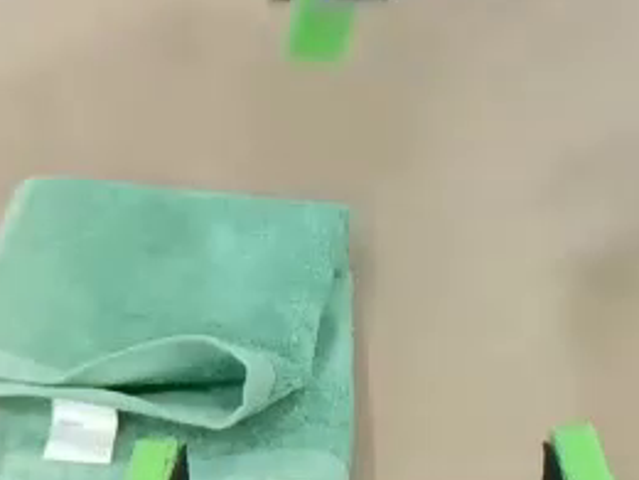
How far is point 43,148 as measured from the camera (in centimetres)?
54.3

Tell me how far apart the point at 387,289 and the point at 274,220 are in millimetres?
72

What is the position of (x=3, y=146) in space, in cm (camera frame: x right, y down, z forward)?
(-20.2, -5.9, 54.3)

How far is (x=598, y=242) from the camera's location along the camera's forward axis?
0.508 metres

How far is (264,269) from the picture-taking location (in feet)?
1.534

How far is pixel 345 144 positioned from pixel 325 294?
0.442ft

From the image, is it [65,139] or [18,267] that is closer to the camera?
[18,267]

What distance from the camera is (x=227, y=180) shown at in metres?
0.528

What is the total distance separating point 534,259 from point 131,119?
26.6cm

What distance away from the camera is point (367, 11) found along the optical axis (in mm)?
650

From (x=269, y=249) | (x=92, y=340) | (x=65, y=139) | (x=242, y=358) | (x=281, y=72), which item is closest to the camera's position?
(x=242, y=358)

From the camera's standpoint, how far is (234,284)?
0.463 metres

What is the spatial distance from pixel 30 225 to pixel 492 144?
0.287 metres

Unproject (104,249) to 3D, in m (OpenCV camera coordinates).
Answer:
(-0.117, 0.005, 0.474)

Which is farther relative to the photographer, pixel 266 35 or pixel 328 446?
pixel 266 35

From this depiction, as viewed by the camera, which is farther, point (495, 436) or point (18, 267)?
point (18, 267)

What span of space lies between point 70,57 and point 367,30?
0.214 m

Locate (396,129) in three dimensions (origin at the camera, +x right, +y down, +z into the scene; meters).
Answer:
(0.049, -0.071, 0.565)

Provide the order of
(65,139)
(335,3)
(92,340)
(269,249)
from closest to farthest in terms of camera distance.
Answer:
(335,3)
(92,340)
(269,249)
(65,139)

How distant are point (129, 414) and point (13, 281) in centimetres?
9.7

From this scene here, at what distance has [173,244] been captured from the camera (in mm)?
477

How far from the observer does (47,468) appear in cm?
40.0

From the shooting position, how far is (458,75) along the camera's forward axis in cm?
60.6
